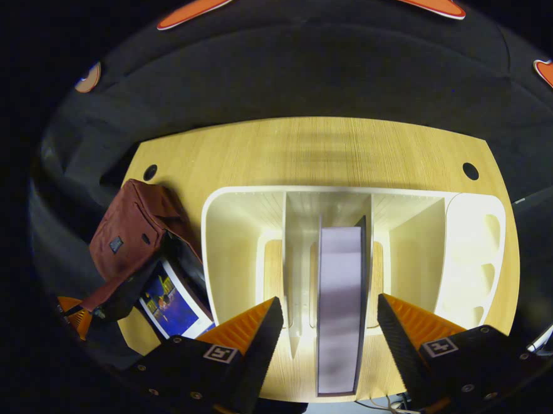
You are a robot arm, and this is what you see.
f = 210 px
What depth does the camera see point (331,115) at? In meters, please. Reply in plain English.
Measured from the camera, point (331,115) is 0.397 m away.
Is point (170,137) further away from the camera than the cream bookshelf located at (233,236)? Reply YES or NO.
YES
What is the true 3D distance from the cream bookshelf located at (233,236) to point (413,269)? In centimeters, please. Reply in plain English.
As the crow flies, the cream bookshelf located at (233,236) to point (413,269) is 26.3 cm.
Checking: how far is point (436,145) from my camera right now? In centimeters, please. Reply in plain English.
The distance between the lens and point (436,145) is 34.8 cm.
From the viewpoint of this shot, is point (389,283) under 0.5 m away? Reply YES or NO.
YES
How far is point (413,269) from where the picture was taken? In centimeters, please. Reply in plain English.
From where the picture was taken, point (413,269) is about 21.9 cm away.
